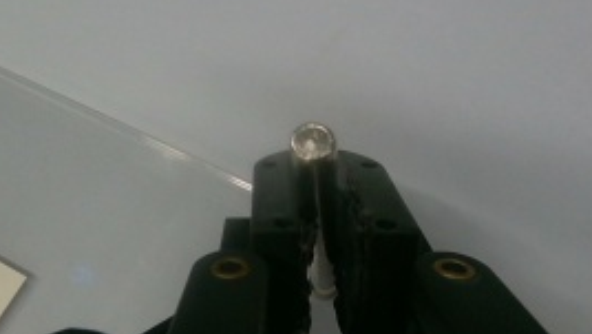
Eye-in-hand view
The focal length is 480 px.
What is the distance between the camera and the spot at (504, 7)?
0.161m
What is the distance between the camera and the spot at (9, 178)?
0.148m
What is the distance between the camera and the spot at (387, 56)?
0.156m
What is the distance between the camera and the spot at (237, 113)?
0.151m
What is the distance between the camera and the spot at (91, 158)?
0.149m
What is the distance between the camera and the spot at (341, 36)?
0.163m
